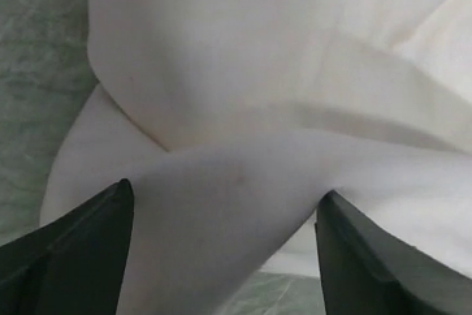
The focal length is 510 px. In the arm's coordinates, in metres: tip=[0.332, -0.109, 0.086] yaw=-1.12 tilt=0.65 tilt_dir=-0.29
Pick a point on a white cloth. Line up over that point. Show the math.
White cloth: pixel (397, 16)
Where the gripper would land: (194, 164)
Gap right in the picture ≈ 0.113 m
Gap up in the picture ≈ 0.034 m
Picture right, in the arm's axes = (cos(yaw), sin(yaw)) = (cos(-1.12), sin(-1.12)) = (0.436, -0.900)
Picture up, in the arm's axes = (-sin(yaw), cos(yaw)) = (0.900, 0.436)
Move = gap right × picture right + gap up × picture up = 0.113 × (0.436, -0.900) + 0.034 × (0.900, 0.436) = (0.080, -0.087) m
Goal = tip + move = (0.332, -0.109) + (0.080, -0.087) = (0.412, -0.196) m
Distance to move = √(0.080² + (-0.087)²) = 0.118 m
Lined up before moving (within 0.02 m)? 0.118 ≥ 0.02, so no
